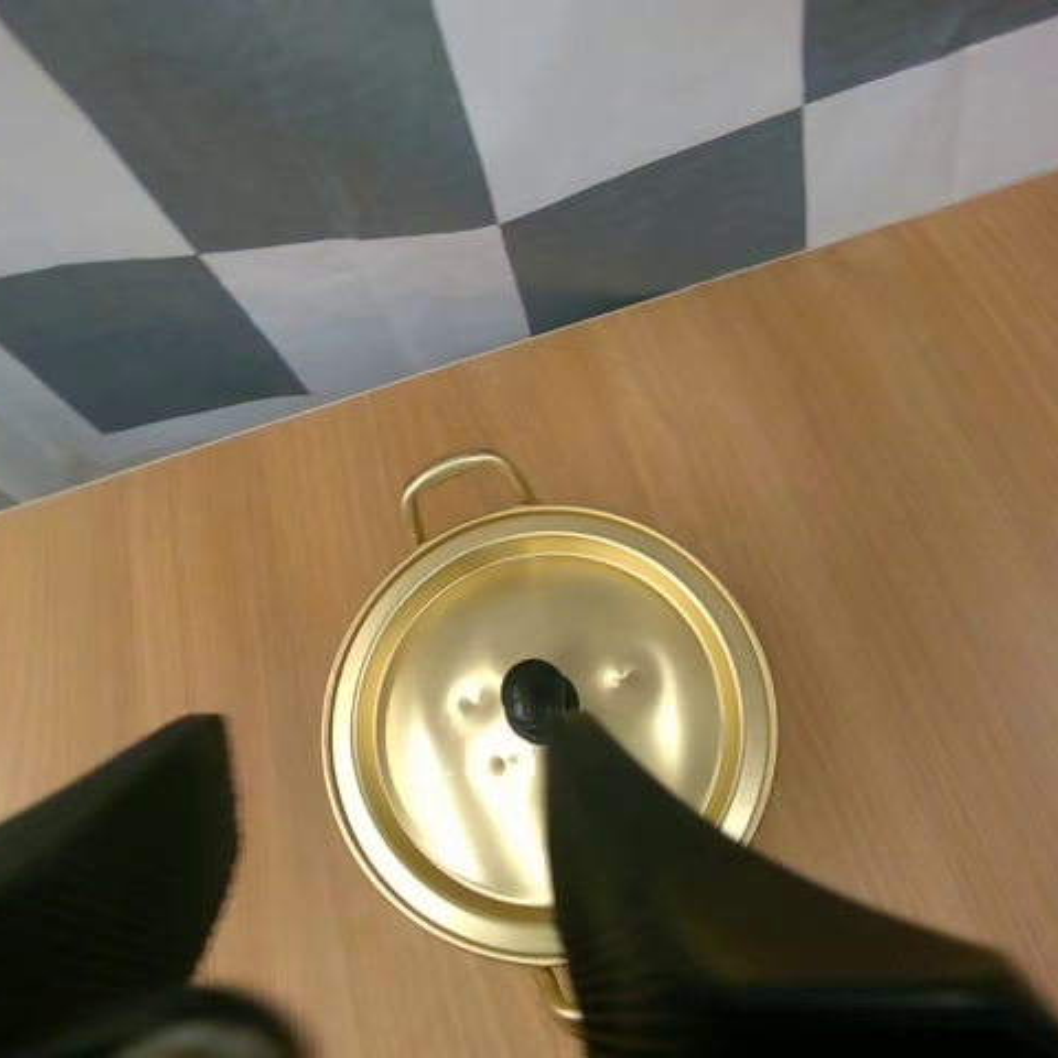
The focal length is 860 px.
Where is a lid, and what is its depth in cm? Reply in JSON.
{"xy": [576, 589], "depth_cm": 34.9}
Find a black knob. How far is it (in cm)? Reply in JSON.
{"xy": [536, 693], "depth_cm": 30.1}
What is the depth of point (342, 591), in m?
0.442
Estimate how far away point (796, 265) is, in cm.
46.2
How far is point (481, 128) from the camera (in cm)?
38.7
